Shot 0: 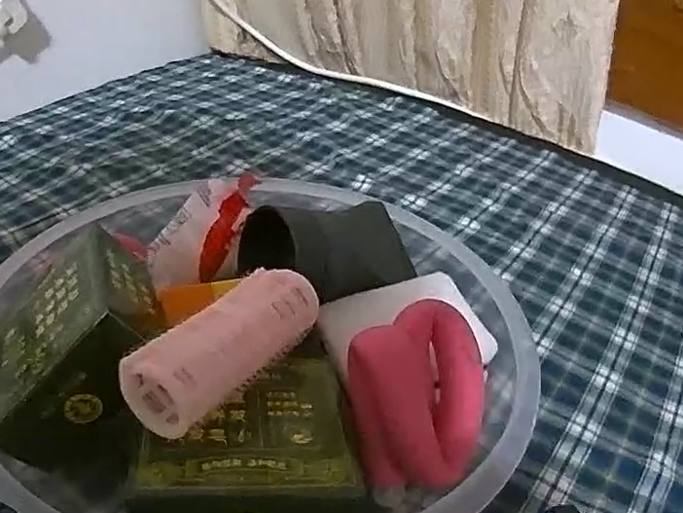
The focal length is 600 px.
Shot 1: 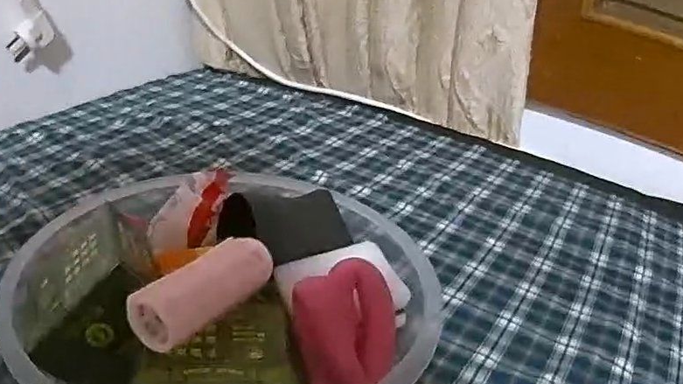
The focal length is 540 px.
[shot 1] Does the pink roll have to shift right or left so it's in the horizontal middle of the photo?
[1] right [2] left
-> 1
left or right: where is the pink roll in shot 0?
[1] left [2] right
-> 1
